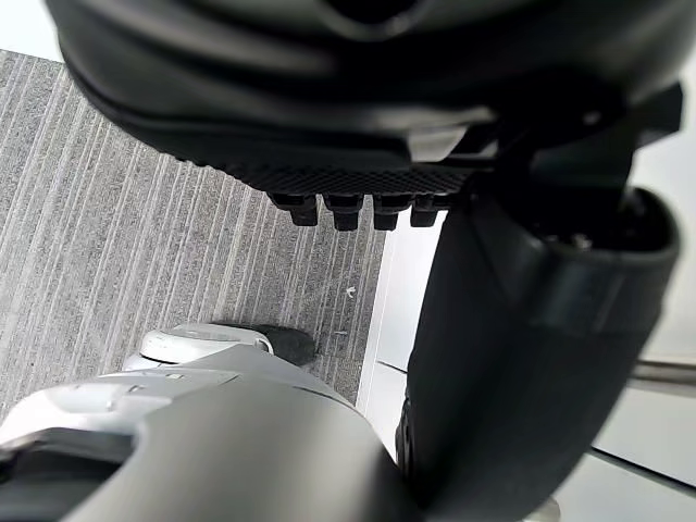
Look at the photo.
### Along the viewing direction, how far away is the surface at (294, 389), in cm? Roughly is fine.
9 cm

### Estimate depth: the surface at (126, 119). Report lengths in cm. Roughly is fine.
5 cm

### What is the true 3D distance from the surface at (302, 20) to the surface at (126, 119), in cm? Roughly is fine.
3 cm

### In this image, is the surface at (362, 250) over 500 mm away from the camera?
yes

